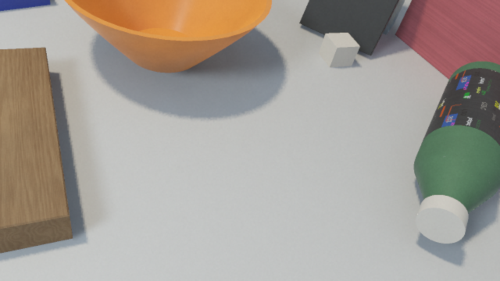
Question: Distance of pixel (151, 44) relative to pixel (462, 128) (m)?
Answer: 0.23

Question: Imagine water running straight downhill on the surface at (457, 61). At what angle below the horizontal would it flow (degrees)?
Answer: 90

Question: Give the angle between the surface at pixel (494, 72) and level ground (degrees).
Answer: 5

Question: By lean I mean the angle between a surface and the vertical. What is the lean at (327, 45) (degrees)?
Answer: 0

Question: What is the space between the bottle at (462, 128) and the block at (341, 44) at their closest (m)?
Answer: 0.09

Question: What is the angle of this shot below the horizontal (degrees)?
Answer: 43

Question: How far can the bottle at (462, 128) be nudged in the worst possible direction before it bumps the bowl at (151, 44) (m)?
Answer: 0.16

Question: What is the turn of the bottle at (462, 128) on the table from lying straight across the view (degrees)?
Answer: 60

